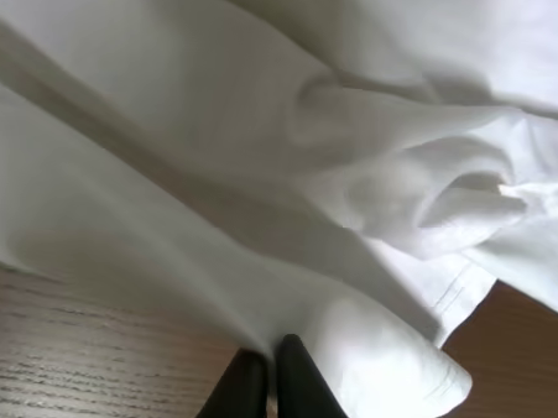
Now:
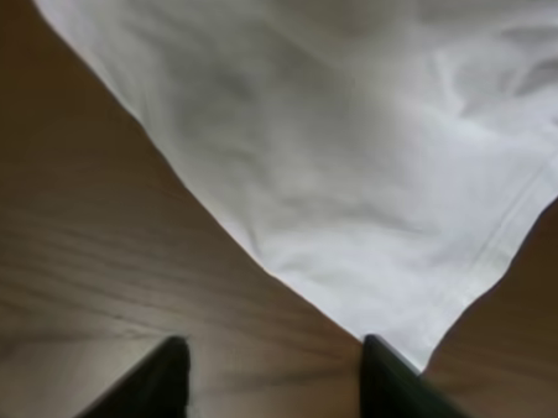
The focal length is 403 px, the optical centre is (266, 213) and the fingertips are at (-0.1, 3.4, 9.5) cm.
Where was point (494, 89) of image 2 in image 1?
[398, 212]
